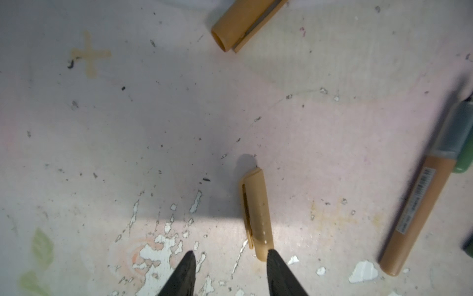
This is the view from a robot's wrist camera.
Q: in the tool frame, how should the end effector translate to align with the golden-brown pen cap near (255, 212)? Answer in a sentence.
Depth aside, aligning with the golden-brown pen cap near (255, 212) needs a move of 1.5 centimetres right and 1.2 centimetres up.
How far ahead, along the approach direction, is the golden-brown pen cap near (255, 212) from the gripper fingers? Answer in a sentence.
Projected onto the approach axis, the distance from the fingertips to the golden-brown pen cap near (255, 212) comes to 1.6 centimetres.
